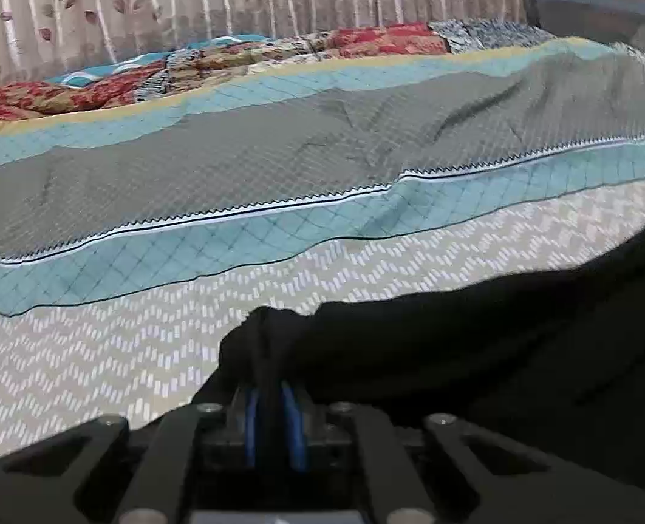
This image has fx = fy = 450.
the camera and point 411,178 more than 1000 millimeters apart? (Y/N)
N
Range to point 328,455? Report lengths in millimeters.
90 millimeters.
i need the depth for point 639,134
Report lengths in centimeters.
58.2 centimeters, roughly.
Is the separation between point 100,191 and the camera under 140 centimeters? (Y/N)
Y
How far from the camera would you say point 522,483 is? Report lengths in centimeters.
Close to 6.5 centimeters.
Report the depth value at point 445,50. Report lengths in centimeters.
Somewhere near 78.8 centimeters.
